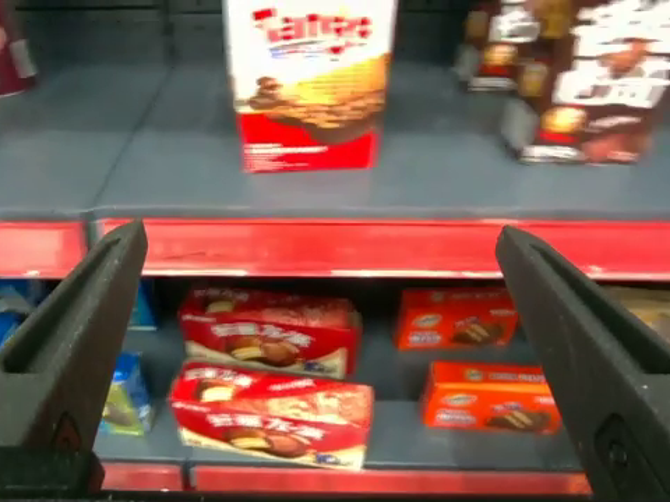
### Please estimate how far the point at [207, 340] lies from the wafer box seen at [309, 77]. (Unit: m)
0.466 m

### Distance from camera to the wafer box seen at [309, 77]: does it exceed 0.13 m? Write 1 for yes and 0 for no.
1

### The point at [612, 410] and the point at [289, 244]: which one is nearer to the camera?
The point at [612, 410]

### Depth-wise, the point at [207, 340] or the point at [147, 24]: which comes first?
The point at [147, 24]

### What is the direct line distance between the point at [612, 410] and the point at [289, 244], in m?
0.255 m

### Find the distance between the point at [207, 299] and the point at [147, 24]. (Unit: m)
0.363 m

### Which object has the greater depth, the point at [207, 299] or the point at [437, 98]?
The point at [207, 299]

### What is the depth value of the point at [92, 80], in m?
0.480 m

